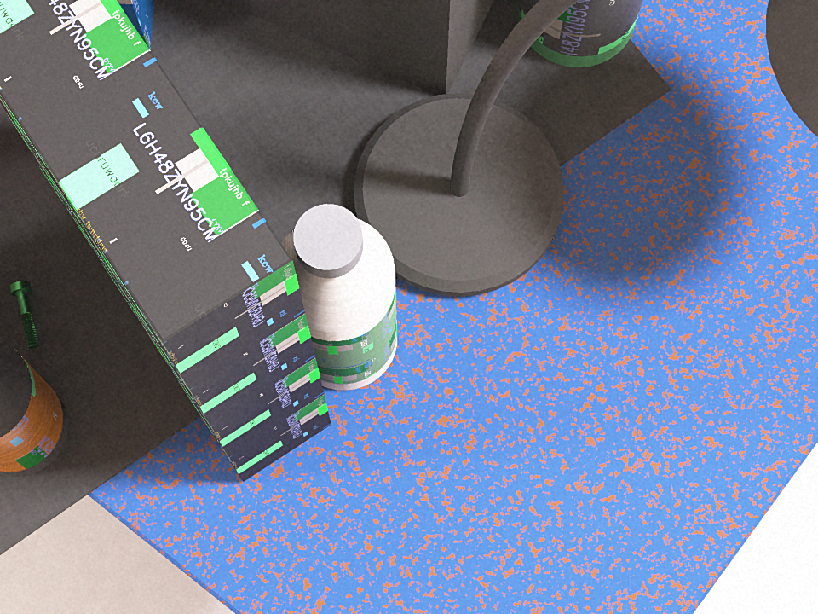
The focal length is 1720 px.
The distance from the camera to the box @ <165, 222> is 0.62 metres.
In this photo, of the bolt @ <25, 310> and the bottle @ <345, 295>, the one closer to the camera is the bottle.
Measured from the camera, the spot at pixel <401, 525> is 0.89 metres away.
